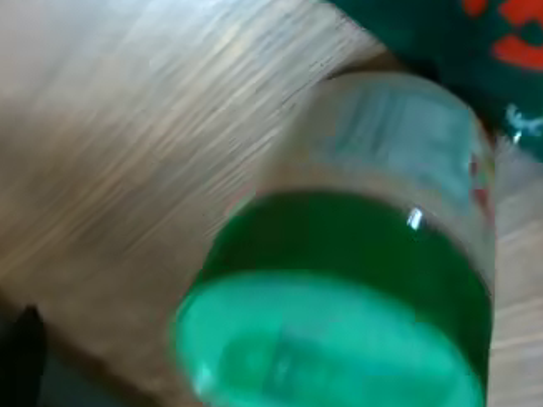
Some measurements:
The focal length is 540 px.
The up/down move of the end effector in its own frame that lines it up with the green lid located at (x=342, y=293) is 0.6 cm up.
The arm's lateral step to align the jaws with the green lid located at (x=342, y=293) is 0.7 cm right.
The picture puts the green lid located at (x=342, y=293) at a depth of 9.7 cm.
